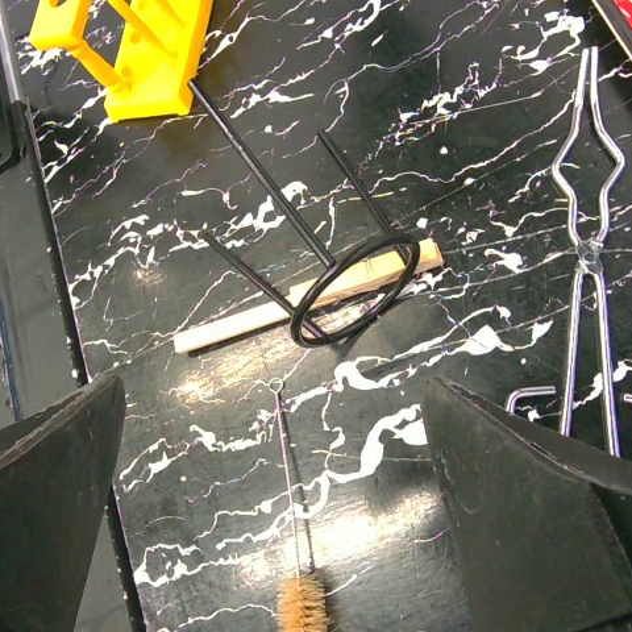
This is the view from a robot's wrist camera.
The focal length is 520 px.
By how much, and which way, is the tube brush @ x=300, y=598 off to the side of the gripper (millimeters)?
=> Approximately 14 mm right.
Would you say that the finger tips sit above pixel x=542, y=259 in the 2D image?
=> No.
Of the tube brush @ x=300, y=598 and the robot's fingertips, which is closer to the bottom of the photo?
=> The tube brush @ x=300, y=598 is closer to the bottom edge than the robot's fingertips.
